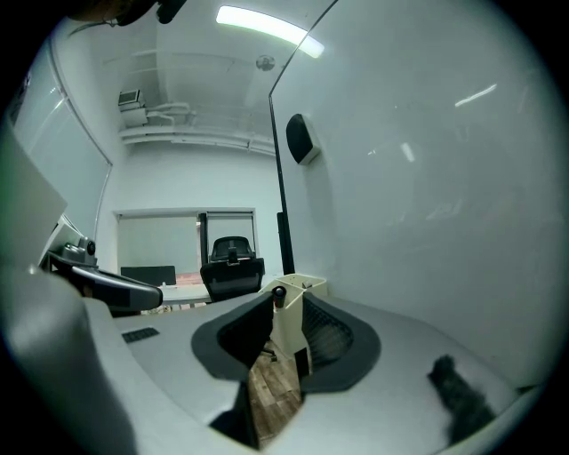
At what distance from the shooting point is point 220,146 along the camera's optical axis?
196.8 centimetres

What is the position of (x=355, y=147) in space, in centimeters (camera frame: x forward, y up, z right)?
(16.3, 11.5, 9.7)

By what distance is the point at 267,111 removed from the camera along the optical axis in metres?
1.931

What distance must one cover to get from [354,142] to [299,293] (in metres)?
0.250

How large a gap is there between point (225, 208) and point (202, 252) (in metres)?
0.728

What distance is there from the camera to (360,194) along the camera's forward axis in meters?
0.165

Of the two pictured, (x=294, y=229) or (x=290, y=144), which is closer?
(x=290, y=144)

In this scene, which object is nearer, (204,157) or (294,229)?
(294,229)

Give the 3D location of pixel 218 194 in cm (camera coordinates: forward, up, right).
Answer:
(186.5, 50.2, -103.8)

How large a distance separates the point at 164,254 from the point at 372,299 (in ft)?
7.364

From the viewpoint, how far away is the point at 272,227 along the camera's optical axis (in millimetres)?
2165

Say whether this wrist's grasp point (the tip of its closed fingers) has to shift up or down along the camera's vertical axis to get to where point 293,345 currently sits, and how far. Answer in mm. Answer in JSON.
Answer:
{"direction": "down", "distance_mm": 132}

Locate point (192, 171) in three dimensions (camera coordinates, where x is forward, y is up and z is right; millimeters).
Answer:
(1726, 867, -1454)

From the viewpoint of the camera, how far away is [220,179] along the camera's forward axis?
1.909 metres

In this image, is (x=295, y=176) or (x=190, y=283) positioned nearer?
(x=295, y=176)

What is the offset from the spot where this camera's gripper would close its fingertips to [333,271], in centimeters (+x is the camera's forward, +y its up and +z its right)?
(10.4, -2.0, 8.5)

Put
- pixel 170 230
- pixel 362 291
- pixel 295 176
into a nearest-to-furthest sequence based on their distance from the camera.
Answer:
pixel 362 291, pixel 295 176, pixel 170 230

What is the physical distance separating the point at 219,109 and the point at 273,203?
1.890 m

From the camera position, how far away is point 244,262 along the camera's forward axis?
3.416 ft

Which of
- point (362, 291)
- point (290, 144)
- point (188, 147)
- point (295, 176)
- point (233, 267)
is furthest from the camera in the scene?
point (188, 147)

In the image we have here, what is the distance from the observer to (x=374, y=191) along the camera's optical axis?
147 millimetres

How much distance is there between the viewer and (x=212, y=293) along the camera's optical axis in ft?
3.072

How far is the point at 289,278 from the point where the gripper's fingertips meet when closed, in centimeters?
19.7

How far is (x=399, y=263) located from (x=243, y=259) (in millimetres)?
1045

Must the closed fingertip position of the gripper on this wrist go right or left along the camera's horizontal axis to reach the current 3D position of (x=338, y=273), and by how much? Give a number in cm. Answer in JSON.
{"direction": "right", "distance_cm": 8.9}

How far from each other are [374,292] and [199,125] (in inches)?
99.09

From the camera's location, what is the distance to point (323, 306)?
0.079m
